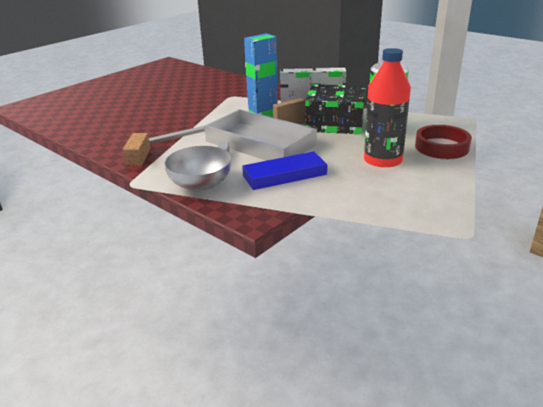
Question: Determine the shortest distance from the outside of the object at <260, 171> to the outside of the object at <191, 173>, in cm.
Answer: 2 cm

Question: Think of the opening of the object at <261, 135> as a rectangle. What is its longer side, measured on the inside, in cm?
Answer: 17 cm

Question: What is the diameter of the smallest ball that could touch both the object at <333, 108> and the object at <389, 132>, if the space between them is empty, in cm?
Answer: 7 cm

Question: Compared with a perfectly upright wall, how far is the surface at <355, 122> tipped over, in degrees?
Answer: 0°

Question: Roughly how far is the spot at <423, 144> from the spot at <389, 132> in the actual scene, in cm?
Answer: 10 cm

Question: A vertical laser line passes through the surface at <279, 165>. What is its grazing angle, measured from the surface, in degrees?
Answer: 90°

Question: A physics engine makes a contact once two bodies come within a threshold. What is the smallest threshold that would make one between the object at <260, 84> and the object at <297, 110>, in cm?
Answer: 3 cm

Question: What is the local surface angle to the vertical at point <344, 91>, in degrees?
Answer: 90°

